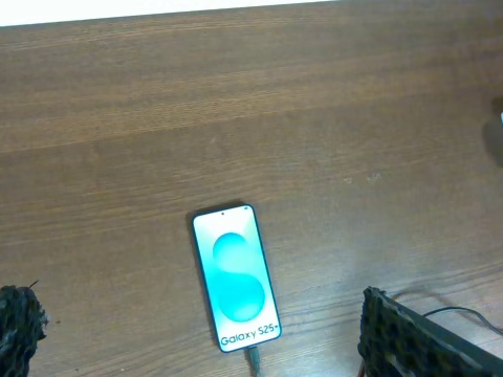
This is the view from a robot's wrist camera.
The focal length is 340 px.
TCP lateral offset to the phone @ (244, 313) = 4cm right
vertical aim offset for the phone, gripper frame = 22cm down
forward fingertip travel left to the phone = 21cm
